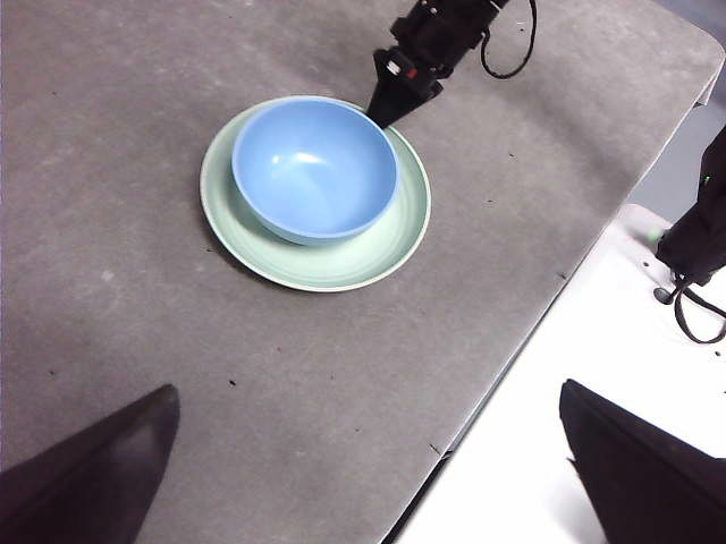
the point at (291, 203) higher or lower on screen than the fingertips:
Higher
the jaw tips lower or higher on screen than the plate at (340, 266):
Lower
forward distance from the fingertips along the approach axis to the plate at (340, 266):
0.318 metres
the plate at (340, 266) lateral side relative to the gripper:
Left
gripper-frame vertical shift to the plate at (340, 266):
Down: 0.082 metres
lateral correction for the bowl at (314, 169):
Left: 0.057 metres
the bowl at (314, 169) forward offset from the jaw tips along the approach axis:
0.405 metres
